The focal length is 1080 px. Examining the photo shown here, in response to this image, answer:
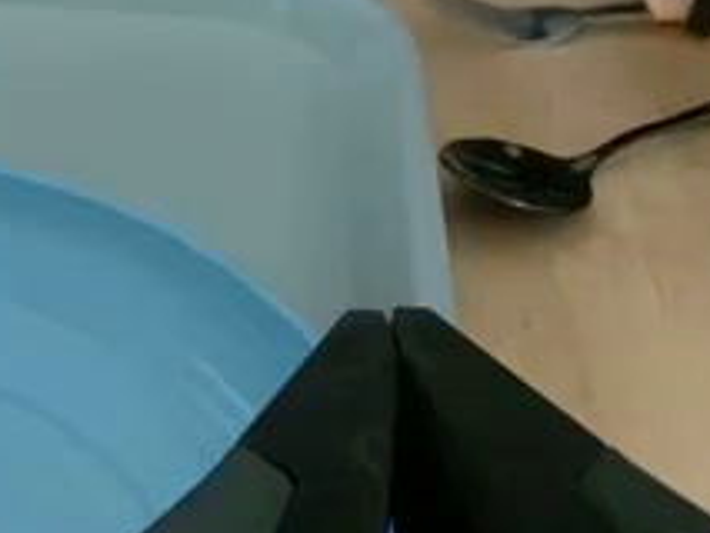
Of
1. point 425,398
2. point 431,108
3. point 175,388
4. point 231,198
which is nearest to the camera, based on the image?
point 425,398

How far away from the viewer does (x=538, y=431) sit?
0.259 ft

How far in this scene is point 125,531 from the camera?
21.9 cm

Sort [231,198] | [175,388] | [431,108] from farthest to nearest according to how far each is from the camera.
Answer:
1. [431,108]
2. [231,198]
3. [175,388]

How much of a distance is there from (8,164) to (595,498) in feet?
0.862

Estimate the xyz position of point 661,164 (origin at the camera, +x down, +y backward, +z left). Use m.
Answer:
(-0.032, -0.343, -0.095)

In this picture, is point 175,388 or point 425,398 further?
point 175,388

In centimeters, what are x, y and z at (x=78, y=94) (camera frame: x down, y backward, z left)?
(-5.4, -33.1, 8.7)

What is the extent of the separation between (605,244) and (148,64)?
15.6cm

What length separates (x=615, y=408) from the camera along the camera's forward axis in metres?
0.267

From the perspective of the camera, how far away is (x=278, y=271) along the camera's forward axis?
283mm

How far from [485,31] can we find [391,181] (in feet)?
0.360

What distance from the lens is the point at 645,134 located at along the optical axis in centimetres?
34.7

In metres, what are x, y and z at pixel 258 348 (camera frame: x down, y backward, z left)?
(0.017, -0.233, 0.021)

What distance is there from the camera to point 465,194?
0.318 meters

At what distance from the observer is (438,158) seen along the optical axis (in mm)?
316

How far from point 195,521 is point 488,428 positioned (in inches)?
0.95

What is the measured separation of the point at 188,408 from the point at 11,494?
4.1 cm

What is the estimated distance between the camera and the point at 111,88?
33.7 centimetres

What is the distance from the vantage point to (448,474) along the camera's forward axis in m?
0.080

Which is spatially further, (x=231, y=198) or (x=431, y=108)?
(x=431, y=108)

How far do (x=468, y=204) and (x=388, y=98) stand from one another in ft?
0.146

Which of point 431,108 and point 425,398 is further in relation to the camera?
point 431,108
